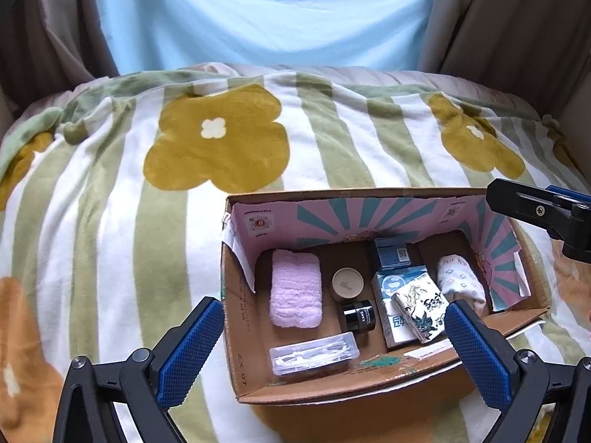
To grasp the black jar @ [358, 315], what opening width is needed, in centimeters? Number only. 3.2
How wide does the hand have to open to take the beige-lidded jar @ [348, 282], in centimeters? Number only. 3.6
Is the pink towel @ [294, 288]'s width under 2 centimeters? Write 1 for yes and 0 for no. 0
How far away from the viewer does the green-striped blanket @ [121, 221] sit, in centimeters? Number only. 25.9
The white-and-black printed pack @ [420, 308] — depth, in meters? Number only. 0.243
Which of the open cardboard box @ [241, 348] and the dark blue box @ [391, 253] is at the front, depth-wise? open cardboard box
